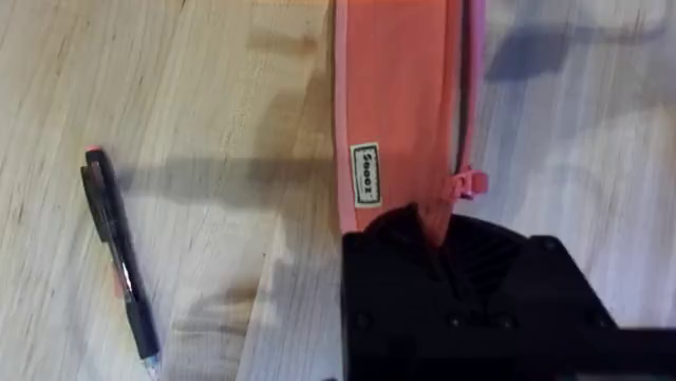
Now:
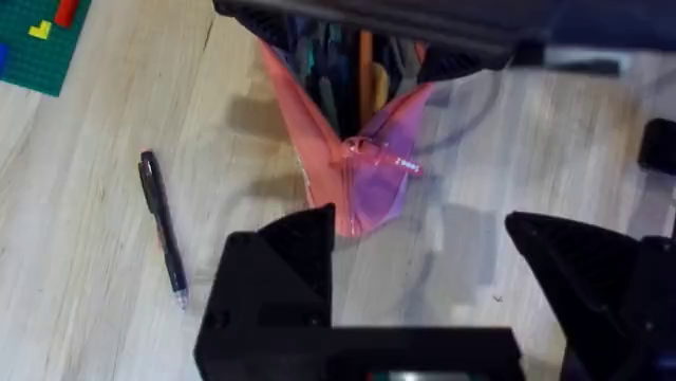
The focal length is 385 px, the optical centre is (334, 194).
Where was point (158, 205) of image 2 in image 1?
[115, 230]
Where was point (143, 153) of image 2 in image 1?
[88, 153]
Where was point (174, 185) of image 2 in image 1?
[139, 200]
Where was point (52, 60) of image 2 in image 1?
out of view
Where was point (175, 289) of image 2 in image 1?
[144, 355]
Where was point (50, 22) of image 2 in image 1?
out of view
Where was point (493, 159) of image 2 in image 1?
[553, 169]
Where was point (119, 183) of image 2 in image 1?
[49, 197]
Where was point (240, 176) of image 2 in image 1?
[237, 187]
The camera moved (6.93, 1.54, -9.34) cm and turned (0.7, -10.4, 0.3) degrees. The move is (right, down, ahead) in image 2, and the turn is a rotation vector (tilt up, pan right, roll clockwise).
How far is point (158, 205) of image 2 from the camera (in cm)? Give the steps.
Match in image 1: (115, 230)
Lens distortion: small
With the camera's turn undone = (115, 230) rotated by (-0.7, 10.4, -0.3) degrees = (200, 233)
Parallax in x = 200 - 158 = 42 px
Pixels from centre = 200 - 334 = -134 px
Depth = (focal length × move right - pixels from centre × move ahead) / parallax = (385 × 6.93 - (-134) × (-9.34)) / 42 = (2668.05 - 1251.56) / 42 = 1416.49 / 42 = 33.7 cm
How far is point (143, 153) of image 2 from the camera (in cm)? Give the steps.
Match in image 1: (88, 153)
Lens distortion: small
With the camera's turn undone = (88, 153) rotated by (-0.7, 10.4, -0.3) degrees = (177, 162)
Parallax in x = 177 - 143 = 34 px
Pixels from centre = 177 - 334 = -157 px
Depth = (focal length × move right - pixels from centre × move ahead) / parallax = (385 × 6.93 - (-157) × (-9.34)) / 34 = (2668.05 - 1466.38) / 34 = 1201.67 / 34 = 35.3 cm
